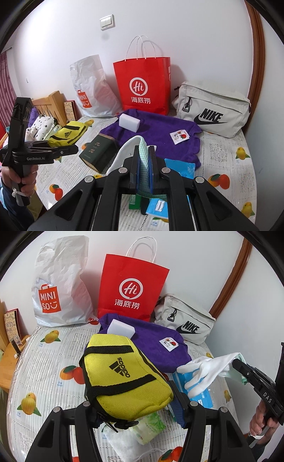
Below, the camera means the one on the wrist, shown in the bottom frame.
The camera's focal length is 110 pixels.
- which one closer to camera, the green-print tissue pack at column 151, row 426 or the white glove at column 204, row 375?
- Depth-wise, of the green-print tissue pack at column 151, row 426 and the white glove at column 204, row 375, the nearer is the white glove.
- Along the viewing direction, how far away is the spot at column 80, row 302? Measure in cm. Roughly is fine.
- From the viewpoint of this photo, the spot at column 80, row 302 is 30 centimetres away.
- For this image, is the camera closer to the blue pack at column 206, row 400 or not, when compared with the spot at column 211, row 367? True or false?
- False.
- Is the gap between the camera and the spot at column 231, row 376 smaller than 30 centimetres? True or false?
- True.
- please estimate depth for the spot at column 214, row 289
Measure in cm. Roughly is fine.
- Seen from the camera, the spot at column 214, row 289 lies at a depth of 49 centimetres.
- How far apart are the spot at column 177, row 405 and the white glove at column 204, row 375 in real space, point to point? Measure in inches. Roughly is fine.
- The distance separating the spot at column 177, row 405 and the white glove at column 204, row 375 is roughly 5 inches.
